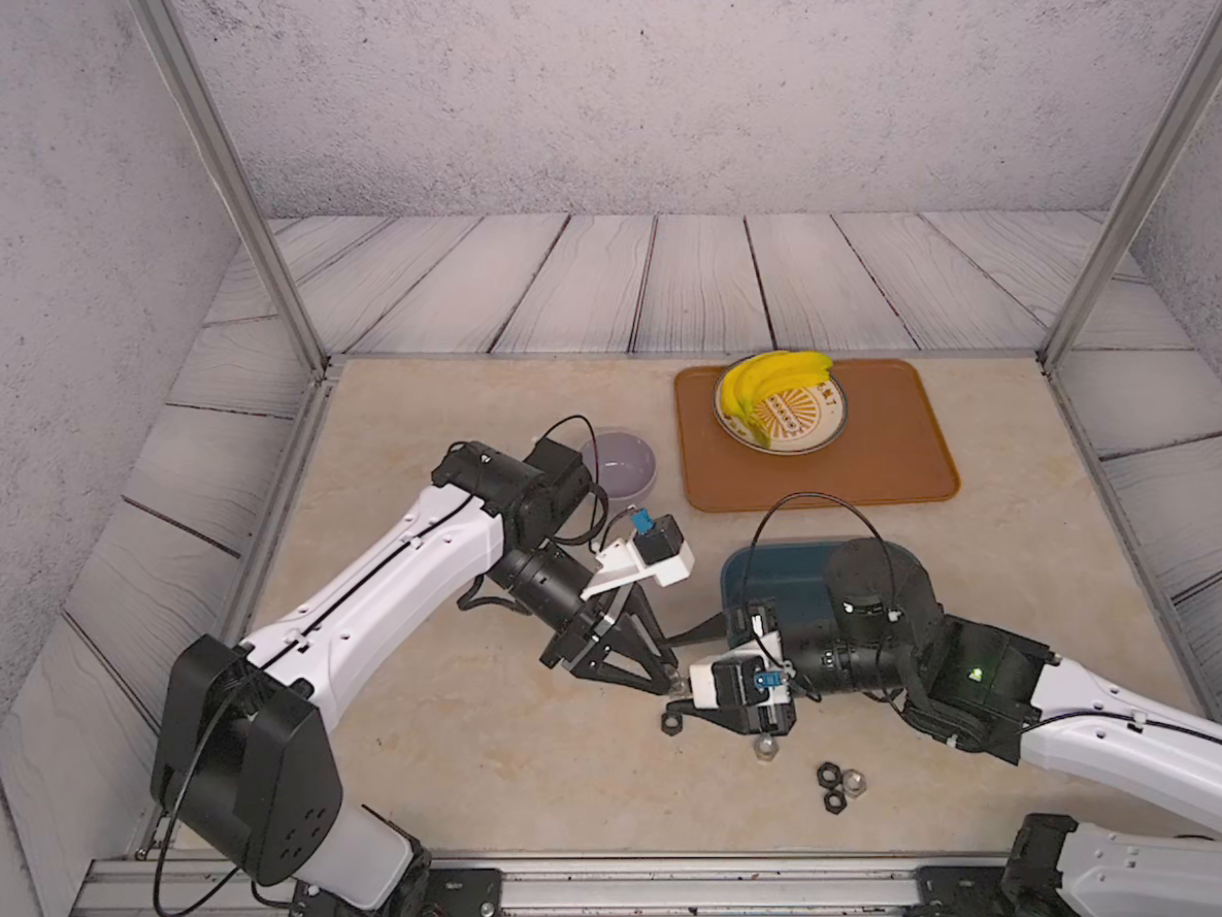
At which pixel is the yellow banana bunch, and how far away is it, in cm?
(747, 382), 111.7 cm
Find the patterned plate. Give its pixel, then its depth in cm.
(786, 404), 116.0 cm
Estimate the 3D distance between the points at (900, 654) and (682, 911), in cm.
40.4
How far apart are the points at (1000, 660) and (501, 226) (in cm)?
82.8
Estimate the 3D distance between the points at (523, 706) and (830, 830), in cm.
35.3
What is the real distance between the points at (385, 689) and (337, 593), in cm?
46.6
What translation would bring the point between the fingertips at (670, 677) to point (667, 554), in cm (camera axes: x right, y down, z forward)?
-0.4, -11.1, -4.0
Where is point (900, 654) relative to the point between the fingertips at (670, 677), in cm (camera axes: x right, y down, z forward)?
15.7, -5.3, -11.1
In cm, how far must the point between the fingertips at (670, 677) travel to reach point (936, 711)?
21.6
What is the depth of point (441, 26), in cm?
88.9
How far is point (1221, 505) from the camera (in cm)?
91.5
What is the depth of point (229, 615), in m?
1.003
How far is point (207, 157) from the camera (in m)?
0.968
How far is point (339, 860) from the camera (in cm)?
55.1
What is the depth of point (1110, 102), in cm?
95.3
